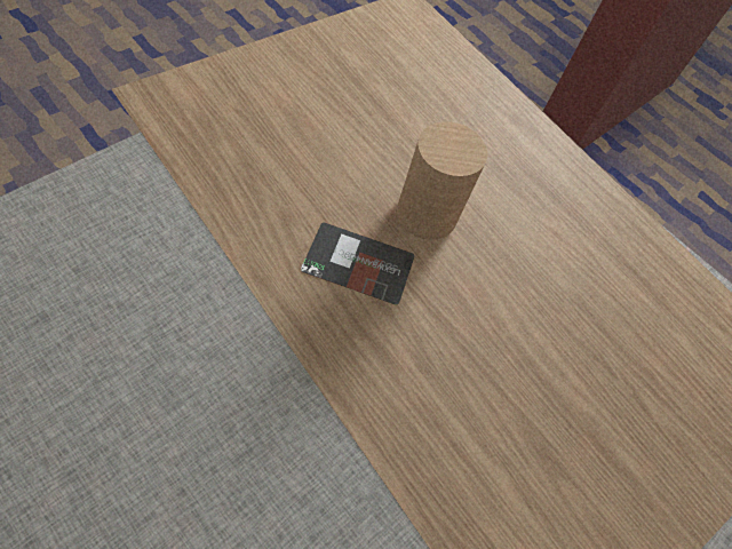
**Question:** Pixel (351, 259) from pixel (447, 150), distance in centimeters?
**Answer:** 12.0

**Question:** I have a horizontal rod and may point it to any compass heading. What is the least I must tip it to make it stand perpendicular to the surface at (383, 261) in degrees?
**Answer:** 90

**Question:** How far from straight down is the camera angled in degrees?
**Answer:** 32

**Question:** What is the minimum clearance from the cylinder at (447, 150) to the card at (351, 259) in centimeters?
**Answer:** 1.9

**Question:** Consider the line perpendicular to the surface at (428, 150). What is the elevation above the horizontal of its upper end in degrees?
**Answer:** 90

